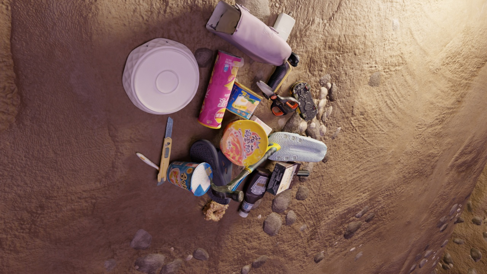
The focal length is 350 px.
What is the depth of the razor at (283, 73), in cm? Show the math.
Edge pixels: (296, 54), (270, 87)
True size across the line of sight ≈ 13.3 cm
Size in the image = √((296 − 270)² + (87 − 54)²) = 42 px
Distance = focal length × true size ÷ size in the image = 350 × 13.3 ÷ 42 = 110.8 cm
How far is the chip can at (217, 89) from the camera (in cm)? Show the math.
Edge pixels: (231, 54), (207, 127)
True size across the line of sight ≈ 21.7 cm
Size in the image = √((231 − 207)² + (127 − 54)²) = 77 px
Distance = focal length × true size ÷ size in the image = 350 × 21.7 ÷ 77 = 98.6 cm
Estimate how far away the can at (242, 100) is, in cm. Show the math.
Edge pixels: (230, 94), (256, 108)
True size across the line of sight ≈ 8.8 cm
Size in the image = √((256 − 230)² + (108 − 94)²) = 30 px
Distance = focal length × true size ÷ size in the image = 350 × 8.8 ÷ 30 = 102.7 cm
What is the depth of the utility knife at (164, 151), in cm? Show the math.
Edge pixels: (172, 118), (160, 184)
True size across the line of sight ≈ 19.4 cm
Size in the image = √((172 − 160)² + (184 − 118)²) = 67 px
Distance = focal length × true size ÷ size in the image = 350 × 19.4 ÷ 67 = 101.3 cm
